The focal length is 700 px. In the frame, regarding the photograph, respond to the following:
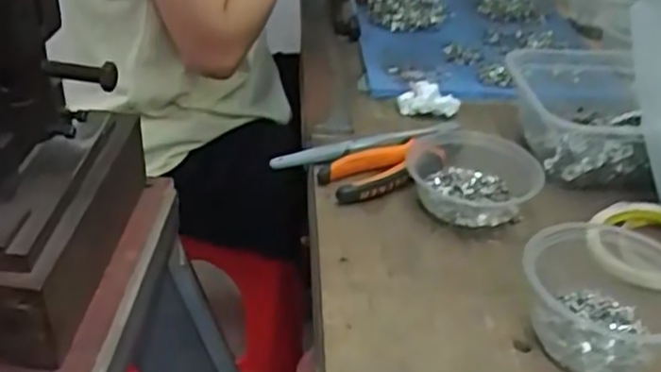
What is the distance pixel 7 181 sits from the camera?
544 mm

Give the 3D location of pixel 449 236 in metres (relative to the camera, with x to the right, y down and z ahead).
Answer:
(0.100, 0.042, 0.587)

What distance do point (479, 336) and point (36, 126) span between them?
0.349 m

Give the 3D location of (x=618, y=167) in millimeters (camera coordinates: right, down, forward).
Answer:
(260, -17, 631)

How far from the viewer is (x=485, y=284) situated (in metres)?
0.533

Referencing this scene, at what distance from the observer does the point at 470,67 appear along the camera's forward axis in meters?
0.857

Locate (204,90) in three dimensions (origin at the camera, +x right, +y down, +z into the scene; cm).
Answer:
(-15.5, -11.8, 85.9)

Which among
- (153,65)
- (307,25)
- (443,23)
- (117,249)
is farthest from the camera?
(307,25)

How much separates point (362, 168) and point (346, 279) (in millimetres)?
139

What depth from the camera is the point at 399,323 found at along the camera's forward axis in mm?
501

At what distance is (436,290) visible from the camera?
0.528 m

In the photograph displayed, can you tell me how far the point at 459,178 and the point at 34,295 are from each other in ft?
1.171

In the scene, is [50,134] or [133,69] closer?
[50,134]

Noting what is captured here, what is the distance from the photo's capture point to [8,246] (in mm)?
447

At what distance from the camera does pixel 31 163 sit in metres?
0.529

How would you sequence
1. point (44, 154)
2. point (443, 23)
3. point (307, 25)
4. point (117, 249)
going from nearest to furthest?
point (44, 154) → point (117, 249) → point (443, 23) → point (307, 25)

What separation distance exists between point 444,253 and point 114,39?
0.477 meters

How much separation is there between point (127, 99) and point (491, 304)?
0.561m

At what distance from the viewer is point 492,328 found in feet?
1.636

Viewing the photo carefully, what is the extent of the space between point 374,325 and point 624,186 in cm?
29.9

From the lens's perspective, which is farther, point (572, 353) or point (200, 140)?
point (200, 140)

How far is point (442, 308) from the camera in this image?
514 millimetres

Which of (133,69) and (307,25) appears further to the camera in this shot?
(307,25)
